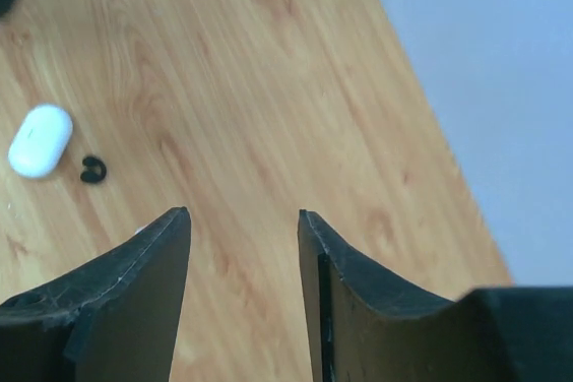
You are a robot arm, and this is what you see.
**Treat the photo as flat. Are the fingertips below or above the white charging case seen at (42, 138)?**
Below.

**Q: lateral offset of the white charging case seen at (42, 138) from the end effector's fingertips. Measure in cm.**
Left 18.2 cm.

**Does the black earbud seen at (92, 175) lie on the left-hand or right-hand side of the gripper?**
Left.

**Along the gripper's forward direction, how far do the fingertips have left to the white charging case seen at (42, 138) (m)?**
0.174 m.

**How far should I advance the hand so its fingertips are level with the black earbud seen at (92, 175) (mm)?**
166 mm.

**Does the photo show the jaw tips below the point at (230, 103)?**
Yes.

